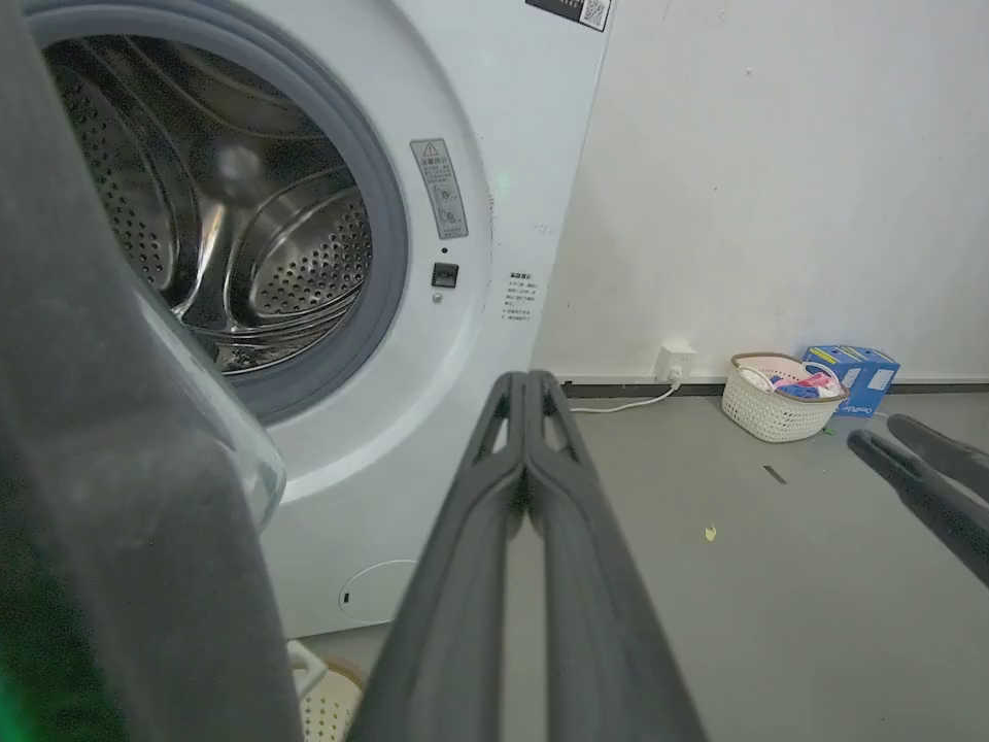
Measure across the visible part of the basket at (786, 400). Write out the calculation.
Actual size ≈ 28.1 cm
Edge pixels: (725, 385), (834, 412)
Size in the image = √((834 − 725)² + (412 − 385)²) = 112 px
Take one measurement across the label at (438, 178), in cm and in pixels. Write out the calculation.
Actual size ≈ 8.0 cm
Edge pixels: (426, 139), (457, 237)
Size in the image = √((457 − 426)² + (237 − 139)²) = 103 px
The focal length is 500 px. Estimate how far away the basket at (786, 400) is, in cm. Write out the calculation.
Depth = focal length × actual size ÷ size in the image = 500 × 28.1 ÷ 112 = 125.4 cm
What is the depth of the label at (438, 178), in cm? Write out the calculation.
Depth = focal length × actual size ÷ size in the image = 500 × 8.0 ÷ 103 = 38.8 cm
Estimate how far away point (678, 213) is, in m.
1.106
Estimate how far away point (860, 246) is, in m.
1.338
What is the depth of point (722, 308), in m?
1.290
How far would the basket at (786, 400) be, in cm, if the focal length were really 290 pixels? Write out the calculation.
Depth = focal length × actual size ÷ size in the image = 290 × 28.1 ÷ 112 = 72.8 cm
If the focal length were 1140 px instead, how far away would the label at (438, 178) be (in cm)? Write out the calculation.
Depth = focal length × actual size ÷ size in the image = 1140 × 8.0 ÷ 103 = 88.5 cm
